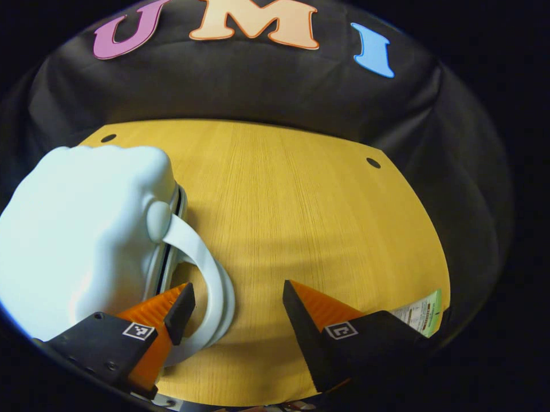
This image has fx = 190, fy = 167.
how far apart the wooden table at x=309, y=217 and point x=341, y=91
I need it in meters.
0.480 meters
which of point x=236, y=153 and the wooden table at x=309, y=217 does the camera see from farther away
point x=236, y=153
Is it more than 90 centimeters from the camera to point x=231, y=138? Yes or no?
no
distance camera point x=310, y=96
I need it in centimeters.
45.6 centimeters
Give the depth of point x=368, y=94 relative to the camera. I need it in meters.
0.444 meters
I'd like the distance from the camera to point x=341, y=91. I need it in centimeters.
44.2 centimeters
